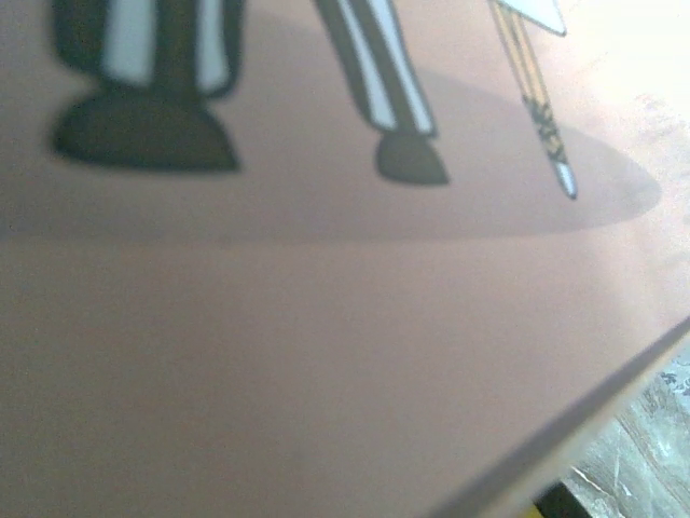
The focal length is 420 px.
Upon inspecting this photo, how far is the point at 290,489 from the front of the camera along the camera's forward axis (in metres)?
0.058

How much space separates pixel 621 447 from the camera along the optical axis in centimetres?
24.0

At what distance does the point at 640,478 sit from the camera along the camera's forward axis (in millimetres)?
246

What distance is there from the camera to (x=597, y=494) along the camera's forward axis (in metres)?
0.207

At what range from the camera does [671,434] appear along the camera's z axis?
30.1 centimetres
